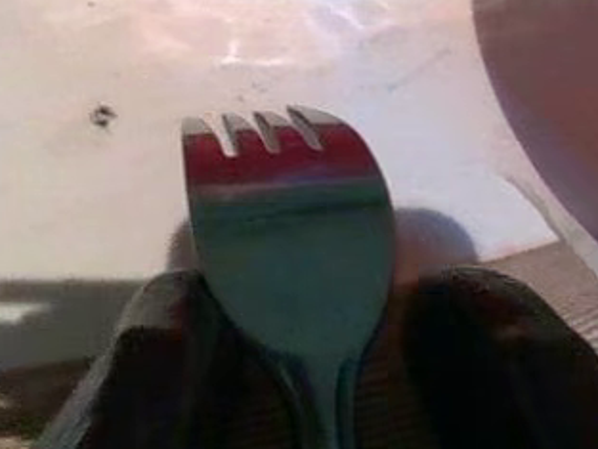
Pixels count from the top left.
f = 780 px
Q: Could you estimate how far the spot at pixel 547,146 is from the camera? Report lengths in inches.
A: 5.3
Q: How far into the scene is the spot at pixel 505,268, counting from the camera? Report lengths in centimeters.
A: 11.7
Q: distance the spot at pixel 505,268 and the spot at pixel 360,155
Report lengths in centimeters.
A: 2.8
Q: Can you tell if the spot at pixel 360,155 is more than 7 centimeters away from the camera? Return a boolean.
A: true
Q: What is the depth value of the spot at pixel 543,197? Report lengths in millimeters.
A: 126
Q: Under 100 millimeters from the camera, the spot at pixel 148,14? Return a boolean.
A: false
